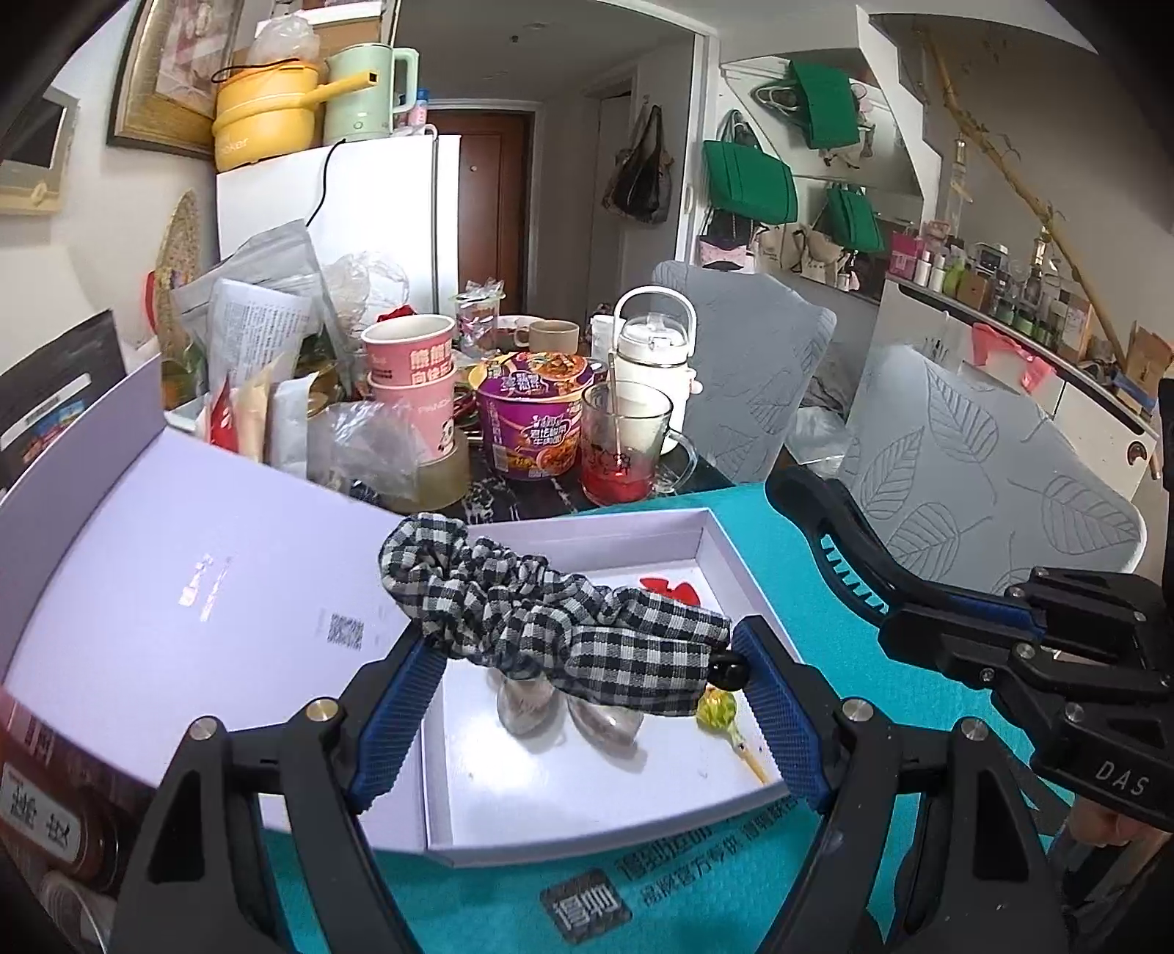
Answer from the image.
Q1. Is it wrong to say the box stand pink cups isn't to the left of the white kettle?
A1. yes

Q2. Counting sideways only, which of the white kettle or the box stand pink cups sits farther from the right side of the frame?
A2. the box stand pink cups

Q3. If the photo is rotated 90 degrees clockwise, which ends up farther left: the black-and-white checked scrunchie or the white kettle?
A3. the black-and-white checked scrunchie

